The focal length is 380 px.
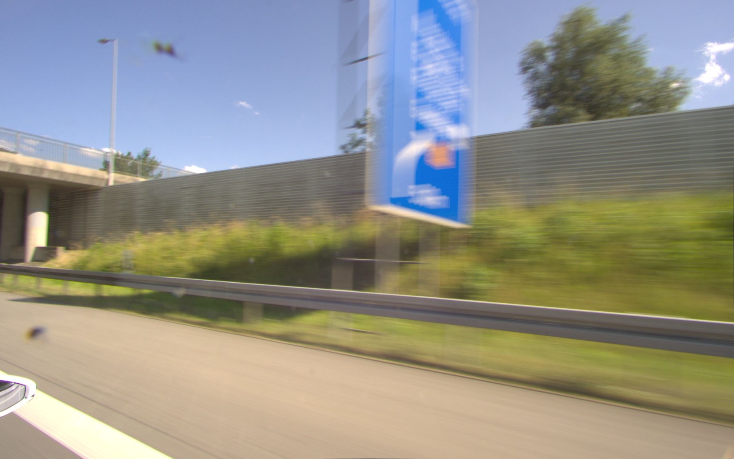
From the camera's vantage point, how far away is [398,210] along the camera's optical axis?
6950 mm

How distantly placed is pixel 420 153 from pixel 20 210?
2852cm

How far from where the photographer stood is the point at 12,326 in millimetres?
6647

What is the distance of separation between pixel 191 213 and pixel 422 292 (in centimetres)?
1421

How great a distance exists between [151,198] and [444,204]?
18.0m

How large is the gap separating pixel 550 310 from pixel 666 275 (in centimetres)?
227

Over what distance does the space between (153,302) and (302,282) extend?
384 centimetres

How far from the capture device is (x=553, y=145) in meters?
10.8

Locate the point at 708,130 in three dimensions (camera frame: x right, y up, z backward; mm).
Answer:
(8474, 2526, -9329)

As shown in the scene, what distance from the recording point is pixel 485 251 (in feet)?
30.6

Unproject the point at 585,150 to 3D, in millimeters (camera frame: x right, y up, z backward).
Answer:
(6070, 2308, -10456)

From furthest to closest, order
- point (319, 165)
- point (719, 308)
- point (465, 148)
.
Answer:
1. point (319, 165)
2. point (465, 148)
3. point (719, 308)

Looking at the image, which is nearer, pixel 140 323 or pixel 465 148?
pixel 140 323

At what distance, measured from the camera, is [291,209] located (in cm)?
1551

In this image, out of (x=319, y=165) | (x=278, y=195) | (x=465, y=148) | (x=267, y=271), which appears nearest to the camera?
(x=465, y=148)

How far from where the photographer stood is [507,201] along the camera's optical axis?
11.3 metres

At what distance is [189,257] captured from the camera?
14216 mm

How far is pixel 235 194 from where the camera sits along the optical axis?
1720 centimetres

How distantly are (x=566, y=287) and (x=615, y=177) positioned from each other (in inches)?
171

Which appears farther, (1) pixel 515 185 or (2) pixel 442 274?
(1) pixel 515 185

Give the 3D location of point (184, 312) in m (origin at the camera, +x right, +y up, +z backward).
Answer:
(-3.84, -1.54, -7.89)

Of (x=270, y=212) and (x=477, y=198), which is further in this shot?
(x=270, y=212)

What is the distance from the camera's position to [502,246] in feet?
31.6
